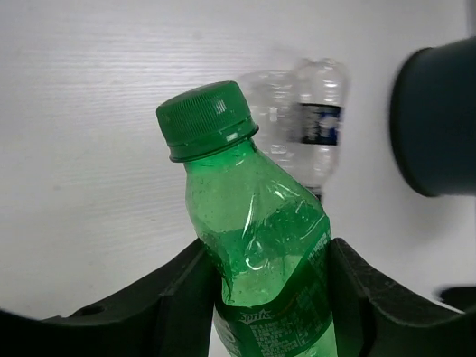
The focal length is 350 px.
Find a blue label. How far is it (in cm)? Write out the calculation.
Position in the image: (319, 118)
Endpoints: (320, 105), (320, 144)
Span in the image = 144 − 105 = 39 px
True span ≈ 3.8 cm
Distance from the camera = focal length × true span / span in the image = 350 × 3.8 / 39 = 34.1 cm
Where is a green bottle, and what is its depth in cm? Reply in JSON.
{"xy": [263, 227], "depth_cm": 12.0}
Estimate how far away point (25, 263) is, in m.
0.27
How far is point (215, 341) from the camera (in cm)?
36.4
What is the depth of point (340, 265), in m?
0.11
